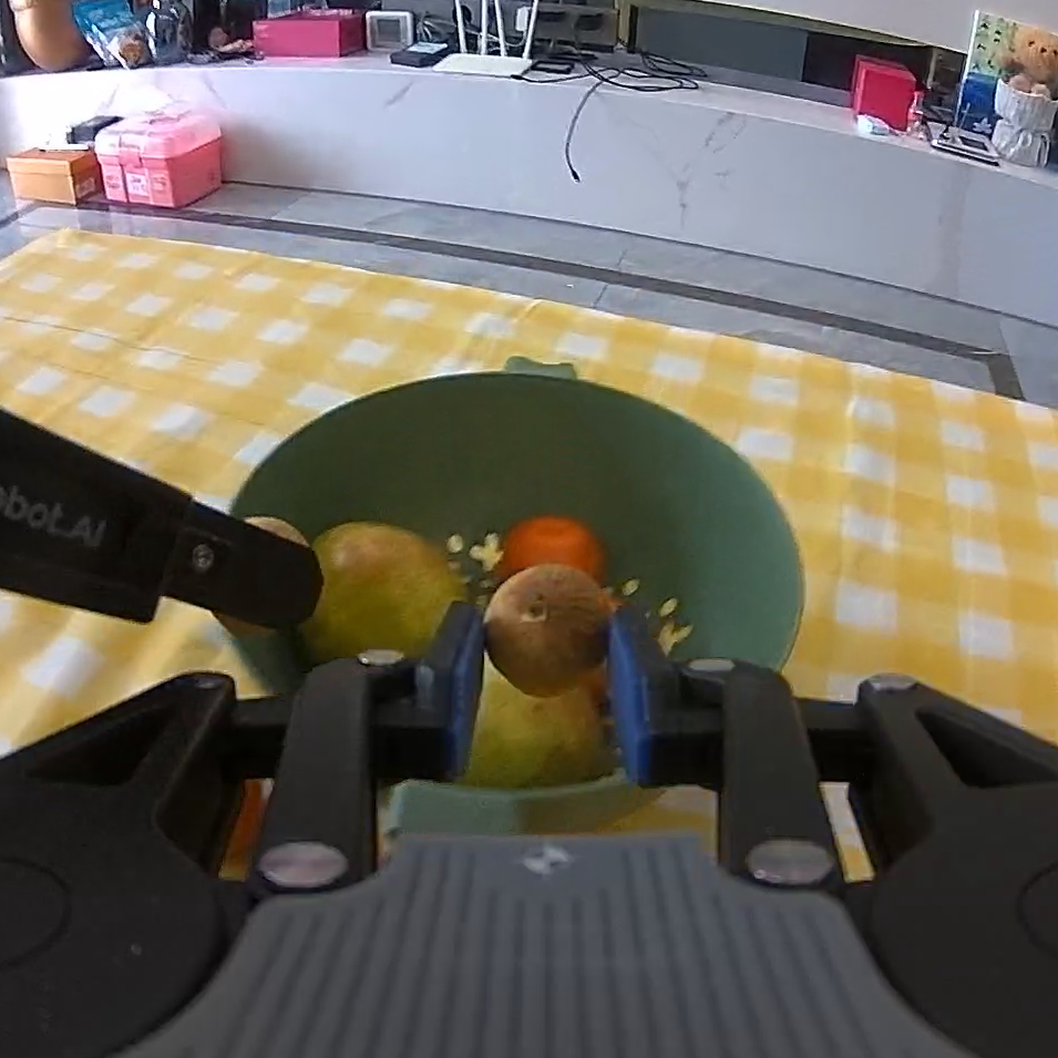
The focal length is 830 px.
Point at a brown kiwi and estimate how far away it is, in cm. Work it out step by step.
Pixel: (545, 614)
Endpoints: (548, 564), (548, 696)
Apparent span = 696 - 564 = 132 px
Physical span ≈ 2.3 cm
Depth = focal length × physical span / apparent span = 830 × 2.3 / 132 = 14.5 cm
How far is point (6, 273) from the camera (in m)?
0.60
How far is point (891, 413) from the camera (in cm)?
48.9
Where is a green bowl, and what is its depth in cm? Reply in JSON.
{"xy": [471, 454], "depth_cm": 35.5}
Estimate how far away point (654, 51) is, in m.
1.80
